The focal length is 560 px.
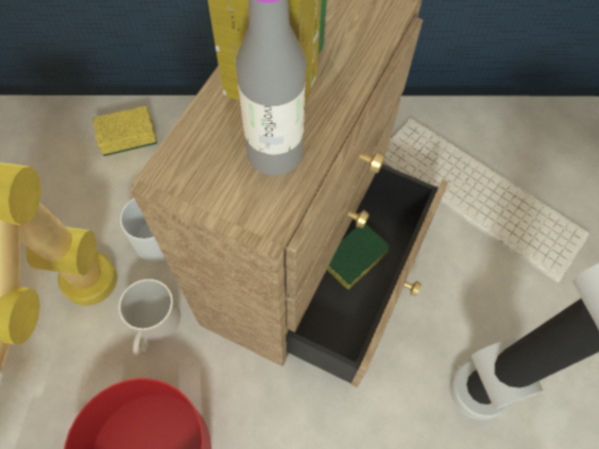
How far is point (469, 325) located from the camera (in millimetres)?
1027

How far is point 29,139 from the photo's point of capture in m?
1.192

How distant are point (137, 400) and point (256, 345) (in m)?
0.223

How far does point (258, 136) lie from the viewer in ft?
1.758

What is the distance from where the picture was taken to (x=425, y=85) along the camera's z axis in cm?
134.0

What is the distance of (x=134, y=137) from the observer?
1152mm

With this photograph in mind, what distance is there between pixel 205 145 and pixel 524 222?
74.0 centimetres

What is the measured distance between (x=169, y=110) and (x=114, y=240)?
0.318 metres

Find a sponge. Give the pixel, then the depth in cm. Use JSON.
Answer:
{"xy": [357, 255], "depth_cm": 103.4}

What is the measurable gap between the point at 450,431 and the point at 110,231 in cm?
72.1

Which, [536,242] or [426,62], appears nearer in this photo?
[536,242]

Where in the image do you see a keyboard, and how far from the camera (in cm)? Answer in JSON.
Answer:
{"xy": [488, 200], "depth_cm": 112.8}

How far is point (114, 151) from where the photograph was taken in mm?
1171

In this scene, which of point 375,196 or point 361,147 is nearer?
point 361,147

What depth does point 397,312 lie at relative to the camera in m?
1.036

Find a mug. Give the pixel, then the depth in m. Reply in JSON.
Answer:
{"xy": [149, 311], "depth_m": 1.027}

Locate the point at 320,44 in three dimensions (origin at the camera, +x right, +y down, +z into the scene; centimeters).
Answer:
(2.4, -20.8, 64.9)

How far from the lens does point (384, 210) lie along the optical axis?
1.111 metres

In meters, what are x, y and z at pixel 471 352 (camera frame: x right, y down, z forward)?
(0.308, 0.230, 1.004)

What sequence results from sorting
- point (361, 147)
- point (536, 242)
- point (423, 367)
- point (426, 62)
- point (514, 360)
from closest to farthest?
point (361, 147) → point (514, 360) → point (423, 367) → point (536, 242) → point (426, 62)
